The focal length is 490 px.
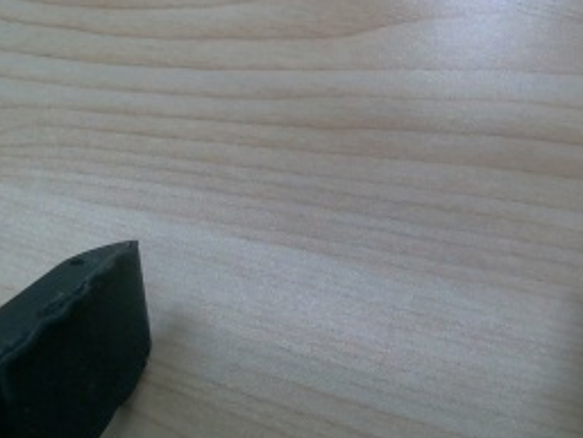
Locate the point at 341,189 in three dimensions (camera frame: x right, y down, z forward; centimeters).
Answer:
(1.2, -0.7, 11.2)

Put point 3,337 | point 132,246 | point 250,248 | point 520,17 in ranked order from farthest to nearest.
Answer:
point 520,17
point 250,248
point 132,246
point 3,337

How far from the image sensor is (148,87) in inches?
5.20

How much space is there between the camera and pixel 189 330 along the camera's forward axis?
100mm

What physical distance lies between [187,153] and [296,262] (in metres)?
0.039

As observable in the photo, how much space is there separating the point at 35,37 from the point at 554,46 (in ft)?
0.468

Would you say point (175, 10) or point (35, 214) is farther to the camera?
point (175, 10)

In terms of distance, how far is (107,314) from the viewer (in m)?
0.077

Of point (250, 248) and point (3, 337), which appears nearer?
point (3, 337)

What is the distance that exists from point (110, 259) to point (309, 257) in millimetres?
41

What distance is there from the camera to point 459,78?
0.125 meters

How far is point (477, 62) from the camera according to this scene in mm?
127

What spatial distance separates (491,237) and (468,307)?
0.057 feet

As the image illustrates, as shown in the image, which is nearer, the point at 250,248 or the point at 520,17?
the point at 250,248

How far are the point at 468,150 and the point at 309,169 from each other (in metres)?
0.038

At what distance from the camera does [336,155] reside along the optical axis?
117mm

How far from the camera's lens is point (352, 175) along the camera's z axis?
114 mm

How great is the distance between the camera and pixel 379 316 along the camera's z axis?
0.097 meters

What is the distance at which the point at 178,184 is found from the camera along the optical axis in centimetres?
11.7

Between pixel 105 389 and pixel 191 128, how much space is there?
68 millimetres

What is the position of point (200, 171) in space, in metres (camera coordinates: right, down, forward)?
(-0.021, -0.011, 0.118)

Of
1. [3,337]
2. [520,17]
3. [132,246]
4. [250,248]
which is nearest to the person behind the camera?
[3,337]

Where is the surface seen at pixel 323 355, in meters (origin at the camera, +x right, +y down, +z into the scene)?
(0.006, 0.026, 0.095)
